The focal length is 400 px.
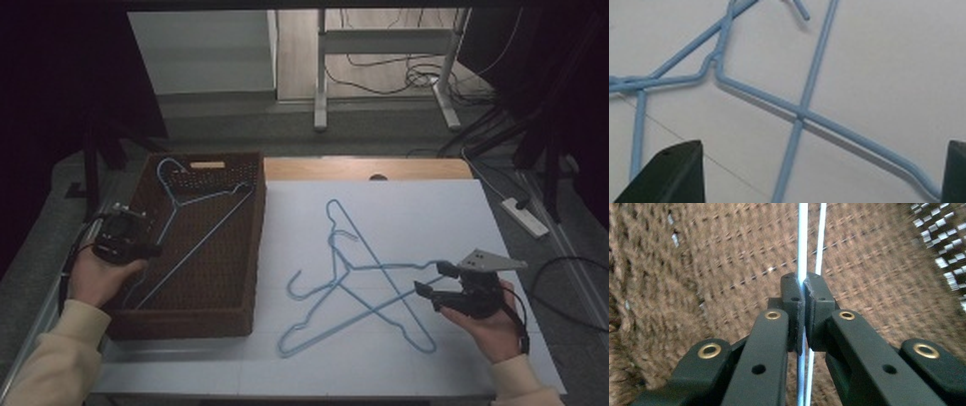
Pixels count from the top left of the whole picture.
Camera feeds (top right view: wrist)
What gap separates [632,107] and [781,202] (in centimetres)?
11.3

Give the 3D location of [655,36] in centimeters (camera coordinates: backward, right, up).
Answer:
(-28.7, -9.2, 4.5)

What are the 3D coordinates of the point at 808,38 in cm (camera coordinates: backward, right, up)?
(-27.3, 1.4, 4.1)

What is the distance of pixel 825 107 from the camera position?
0.747 feet

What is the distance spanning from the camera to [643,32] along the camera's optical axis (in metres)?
0.291

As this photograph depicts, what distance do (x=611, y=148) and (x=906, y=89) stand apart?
16.9 centimetres

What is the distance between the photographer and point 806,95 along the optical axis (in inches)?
9.23

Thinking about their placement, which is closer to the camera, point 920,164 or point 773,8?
point 920,164

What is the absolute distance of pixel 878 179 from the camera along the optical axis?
192 mm

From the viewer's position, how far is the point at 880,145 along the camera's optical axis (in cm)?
20.4

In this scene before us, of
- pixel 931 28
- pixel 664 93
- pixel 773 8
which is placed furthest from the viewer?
pixel 773 8

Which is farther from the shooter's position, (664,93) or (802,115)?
(664,93)

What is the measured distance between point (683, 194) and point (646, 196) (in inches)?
0.41

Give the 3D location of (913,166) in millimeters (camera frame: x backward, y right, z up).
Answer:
(-193, 61, -32)

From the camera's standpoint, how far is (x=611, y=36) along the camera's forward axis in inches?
11.44

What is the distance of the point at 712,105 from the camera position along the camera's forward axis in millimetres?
236

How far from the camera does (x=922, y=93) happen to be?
0.230 metres

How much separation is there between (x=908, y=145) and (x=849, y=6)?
4.99 inches

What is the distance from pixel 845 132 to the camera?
0.694 ft

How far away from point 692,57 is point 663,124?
0.057 m

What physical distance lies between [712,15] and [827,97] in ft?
0.382

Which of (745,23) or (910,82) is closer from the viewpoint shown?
(910,82)

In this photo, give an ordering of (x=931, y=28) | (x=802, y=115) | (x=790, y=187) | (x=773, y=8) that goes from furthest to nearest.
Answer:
(x=773, y=8) > (x=931, y=28) > (x=802, y=115) > (x=790, y=187)
